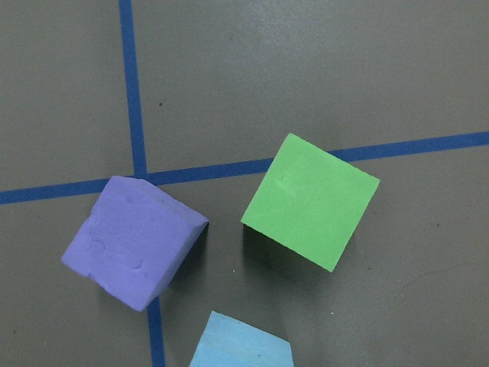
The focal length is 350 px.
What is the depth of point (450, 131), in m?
0.260
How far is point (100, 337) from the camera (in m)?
0.265
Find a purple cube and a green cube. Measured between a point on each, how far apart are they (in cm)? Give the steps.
Purple cube: pixel (136, 237), depth ≈ 21.0 cm
Green cube: pixel (309, 202), depth ≈ 20.3 cm
Gap across the image ≈ 10.4 cm
Depth gap = 21.0 - 20.3 = 0.7 cm
Total distance = √(gap across the image² + depth gap²) = √(10.4² + 0.7²) = 10.4 cm
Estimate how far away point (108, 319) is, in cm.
26.5
